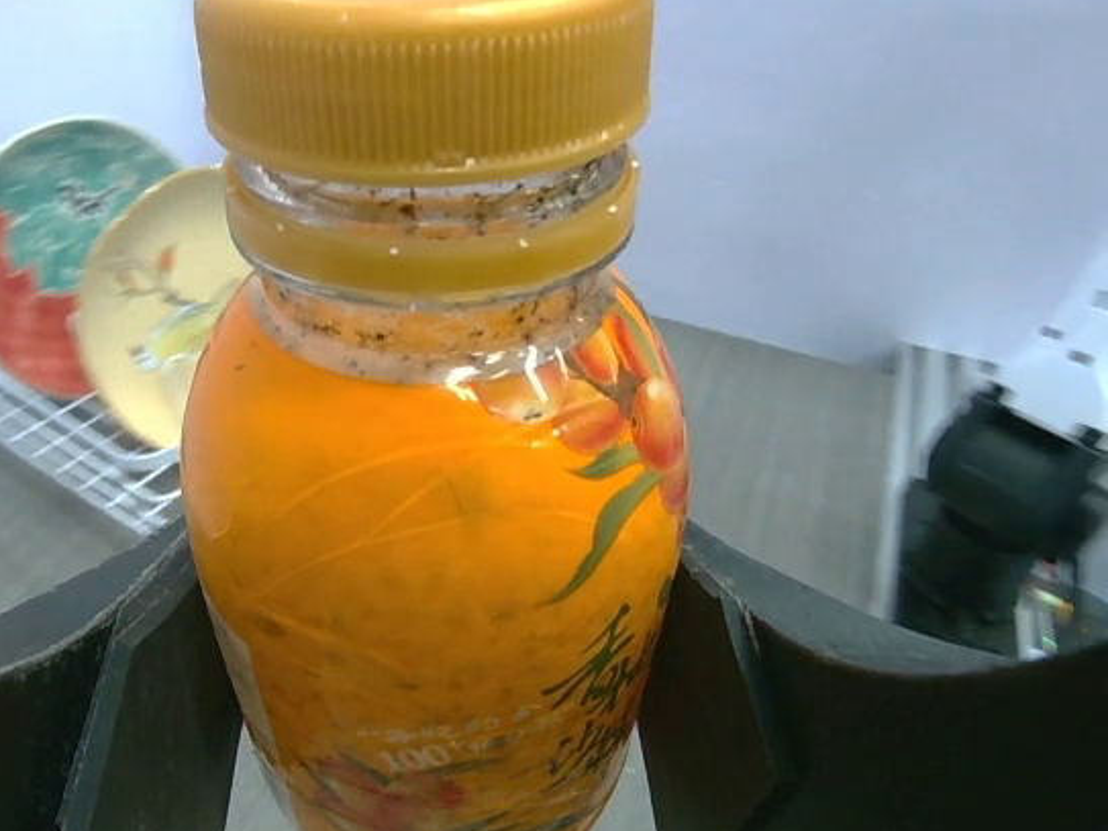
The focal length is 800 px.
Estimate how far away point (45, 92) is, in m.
0.69
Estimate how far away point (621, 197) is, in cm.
7.1
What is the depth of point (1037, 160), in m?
0.62
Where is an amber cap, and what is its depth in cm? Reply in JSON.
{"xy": [429, 54], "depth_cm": 5.4}
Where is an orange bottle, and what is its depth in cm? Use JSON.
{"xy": [435, 431], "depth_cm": 7.2}
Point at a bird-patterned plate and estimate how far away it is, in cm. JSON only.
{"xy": [54, 186], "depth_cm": 58.7}
